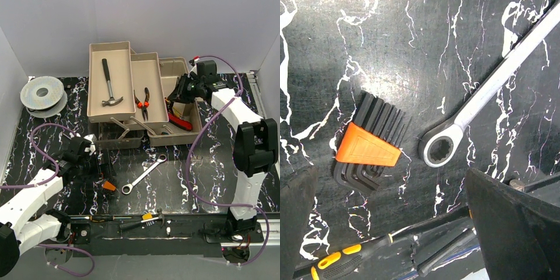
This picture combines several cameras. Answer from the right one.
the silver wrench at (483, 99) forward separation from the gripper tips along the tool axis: 3.9 in
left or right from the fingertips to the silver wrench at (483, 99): right
